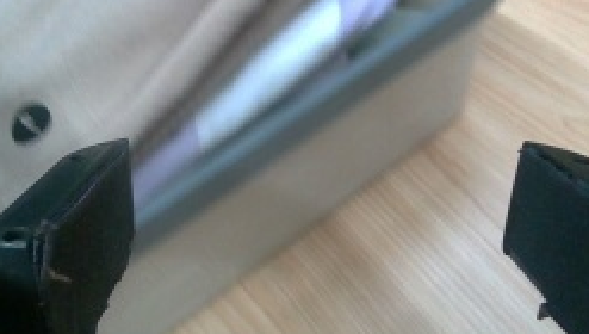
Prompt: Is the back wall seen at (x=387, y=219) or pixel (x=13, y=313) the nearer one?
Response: back wall not found

Prompt: Relative to the camera, is pixel (x=25, y=122) nearer than pixel (x=506, y=96)? (Y/N)
Response: Y

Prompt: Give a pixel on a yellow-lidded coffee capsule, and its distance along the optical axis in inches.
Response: yellow-lidded coffee capsule not found

Prompt: Using depth, how far is the cloth seen at (x=158, y=8) from pixel (x=549, y=330)? In inches, please. Leave out the unit.
Response: 7.0

